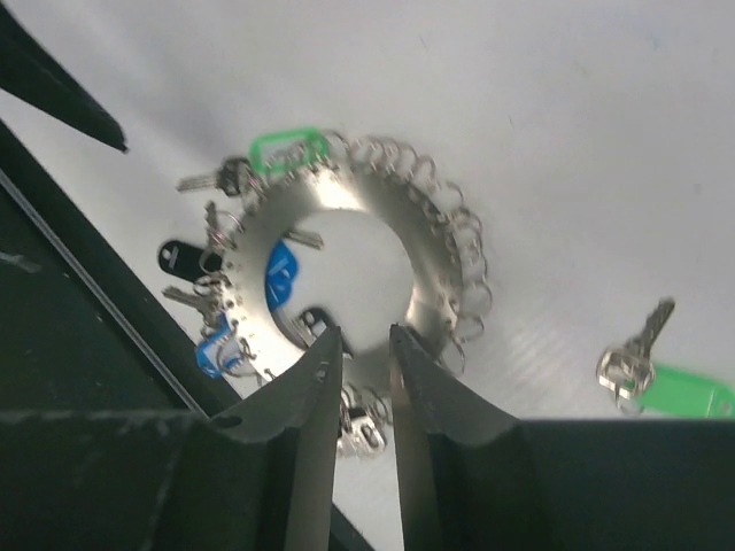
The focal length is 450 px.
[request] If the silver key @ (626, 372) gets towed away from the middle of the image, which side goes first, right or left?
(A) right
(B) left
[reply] A
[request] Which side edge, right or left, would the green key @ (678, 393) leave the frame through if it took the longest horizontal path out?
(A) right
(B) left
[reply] B
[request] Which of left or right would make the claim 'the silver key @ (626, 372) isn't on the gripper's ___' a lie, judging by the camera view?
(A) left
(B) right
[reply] B
